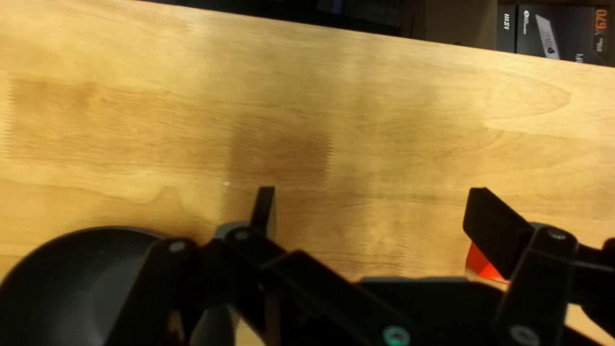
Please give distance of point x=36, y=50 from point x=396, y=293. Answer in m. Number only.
0.357
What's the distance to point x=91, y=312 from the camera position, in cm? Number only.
31.0
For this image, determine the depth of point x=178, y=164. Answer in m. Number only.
0.312
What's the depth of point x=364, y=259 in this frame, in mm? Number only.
326
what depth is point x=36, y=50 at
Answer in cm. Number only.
30.0
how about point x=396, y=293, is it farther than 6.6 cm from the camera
Yep
